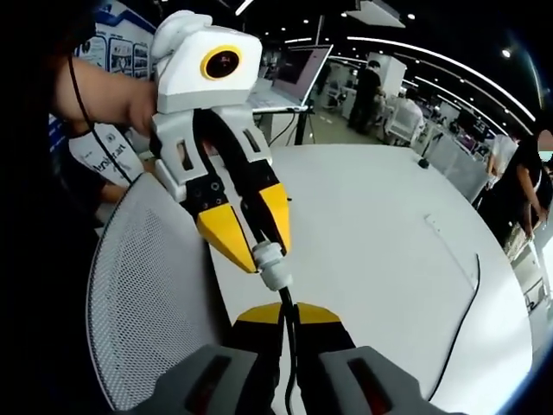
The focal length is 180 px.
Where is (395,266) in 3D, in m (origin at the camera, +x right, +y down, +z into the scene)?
(0.236, 0.110, 0.323)

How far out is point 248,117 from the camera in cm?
13.7

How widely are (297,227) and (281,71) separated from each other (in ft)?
2.293

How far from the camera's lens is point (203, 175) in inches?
4.14

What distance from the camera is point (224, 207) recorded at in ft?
0.353

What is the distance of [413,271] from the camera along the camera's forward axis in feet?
1.040

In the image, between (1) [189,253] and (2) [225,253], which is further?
(1) [189,253]

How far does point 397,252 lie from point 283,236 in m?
0.349

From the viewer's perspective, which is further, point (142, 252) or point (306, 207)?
point (306, 207)

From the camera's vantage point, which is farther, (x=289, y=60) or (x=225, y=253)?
(x=289, y=60)

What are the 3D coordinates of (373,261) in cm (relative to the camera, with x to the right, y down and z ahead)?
(18.2, 9.4, 32.9)

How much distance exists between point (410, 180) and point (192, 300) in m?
0.797

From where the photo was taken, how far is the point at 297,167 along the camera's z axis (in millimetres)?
525

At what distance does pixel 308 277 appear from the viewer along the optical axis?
0.297 meters

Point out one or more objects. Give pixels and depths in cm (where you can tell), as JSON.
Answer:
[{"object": "mesh chair", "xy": [147, 294]}, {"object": "thin black cable", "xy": [289, 322]}, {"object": "gland", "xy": [269, 260], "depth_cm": 11.1}]

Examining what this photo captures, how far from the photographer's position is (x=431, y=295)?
0.274m

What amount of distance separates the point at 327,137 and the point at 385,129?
1.011 meters

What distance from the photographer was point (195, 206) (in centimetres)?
10.0
